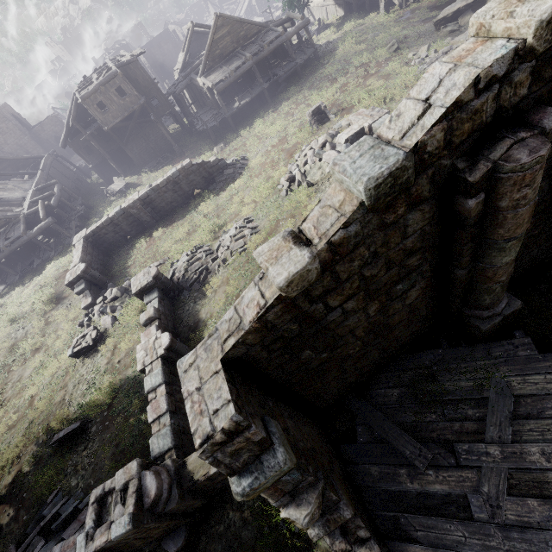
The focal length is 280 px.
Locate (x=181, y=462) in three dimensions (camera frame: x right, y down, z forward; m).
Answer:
(-2.44, 4.83, 7.14)

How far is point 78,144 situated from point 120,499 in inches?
1482

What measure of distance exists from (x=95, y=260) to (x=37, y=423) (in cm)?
1123

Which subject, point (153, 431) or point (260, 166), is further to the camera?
point (260, 166)

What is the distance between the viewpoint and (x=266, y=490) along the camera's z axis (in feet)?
13.1

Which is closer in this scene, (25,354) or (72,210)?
(25,354)

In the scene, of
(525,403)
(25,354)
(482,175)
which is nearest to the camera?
(482,175)

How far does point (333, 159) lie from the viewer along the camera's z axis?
3.46 meters

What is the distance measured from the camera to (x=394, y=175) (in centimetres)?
306

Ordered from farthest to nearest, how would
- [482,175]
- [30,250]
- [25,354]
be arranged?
1. [30,250]
2. [25,354]
3. [482,175]

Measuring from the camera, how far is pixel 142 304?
1538 cm

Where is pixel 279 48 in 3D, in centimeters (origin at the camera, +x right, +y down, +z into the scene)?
(41, -2375, 2884)

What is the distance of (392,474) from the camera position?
19.1 feet

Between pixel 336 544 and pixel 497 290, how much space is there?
5.43 m

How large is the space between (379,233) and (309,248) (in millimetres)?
1013

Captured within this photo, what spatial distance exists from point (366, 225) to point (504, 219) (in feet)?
6.77

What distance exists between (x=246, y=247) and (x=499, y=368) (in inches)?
437

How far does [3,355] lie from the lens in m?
17.8

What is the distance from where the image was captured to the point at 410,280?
4.85 metres

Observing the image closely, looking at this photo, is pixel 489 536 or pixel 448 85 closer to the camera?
pixel 448 85

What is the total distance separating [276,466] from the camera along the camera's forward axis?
3.59 meters

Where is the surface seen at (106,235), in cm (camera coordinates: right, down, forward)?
(-1337, -316, 2177)

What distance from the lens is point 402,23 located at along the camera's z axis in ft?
84.8
